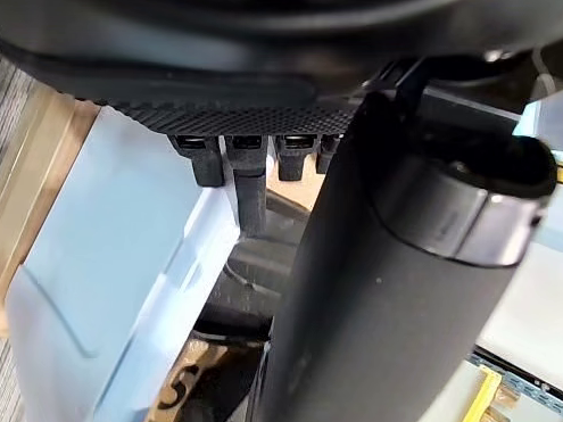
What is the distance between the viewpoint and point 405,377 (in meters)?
0.06

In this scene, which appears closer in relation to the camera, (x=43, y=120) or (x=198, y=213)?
(x=198, y=213)

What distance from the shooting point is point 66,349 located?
274 millimetres

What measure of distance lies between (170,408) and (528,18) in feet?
1.08

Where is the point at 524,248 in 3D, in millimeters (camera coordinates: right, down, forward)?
(37, 6, 53)

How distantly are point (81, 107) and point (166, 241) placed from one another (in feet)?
0.96

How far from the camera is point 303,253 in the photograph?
0.224 feet

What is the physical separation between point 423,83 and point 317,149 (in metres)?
0.10

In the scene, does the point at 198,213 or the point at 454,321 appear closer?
the point at 454,321

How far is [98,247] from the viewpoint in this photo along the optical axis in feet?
0.98

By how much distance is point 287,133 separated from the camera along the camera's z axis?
0.09 m

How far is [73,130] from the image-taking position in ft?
1.35

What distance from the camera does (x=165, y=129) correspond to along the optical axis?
0.09 metres

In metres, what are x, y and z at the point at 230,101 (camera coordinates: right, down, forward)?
(-0.009, -0.019, 0.060)

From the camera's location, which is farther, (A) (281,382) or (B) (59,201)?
(B) (59,201)

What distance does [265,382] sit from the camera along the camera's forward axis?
80mm

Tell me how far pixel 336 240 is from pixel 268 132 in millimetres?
44

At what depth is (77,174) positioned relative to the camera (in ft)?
1.28

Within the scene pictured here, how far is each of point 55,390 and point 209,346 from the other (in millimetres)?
121

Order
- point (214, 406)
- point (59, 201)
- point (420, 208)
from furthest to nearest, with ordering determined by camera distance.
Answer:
point (59, 201)
point (214, 406)
point (420, 208)

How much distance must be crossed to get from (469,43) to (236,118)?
51 mm

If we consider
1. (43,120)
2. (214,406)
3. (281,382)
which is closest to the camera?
(281,382)

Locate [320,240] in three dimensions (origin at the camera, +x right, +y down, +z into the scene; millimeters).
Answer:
(7, 5, 62)
